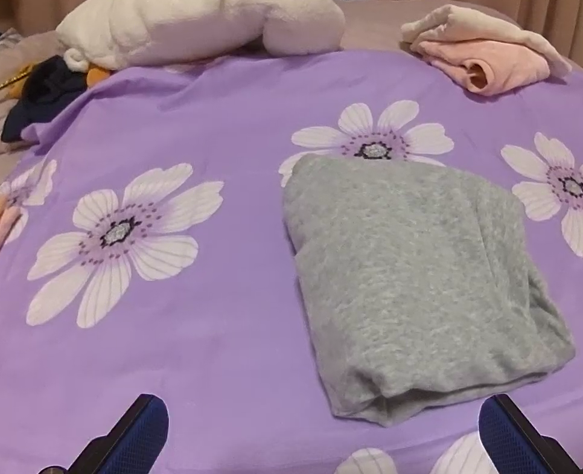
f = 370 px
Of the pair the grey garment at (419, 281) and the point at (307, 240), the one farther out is the point at (307, 240).
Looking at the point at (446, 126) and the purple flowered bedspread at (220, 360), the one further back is the point at (446, 126).
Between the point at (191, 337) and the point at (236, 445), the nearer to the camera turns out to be the point at (236, 445).
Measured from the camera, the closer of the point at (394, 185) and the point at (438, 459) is the point at (438, 459).
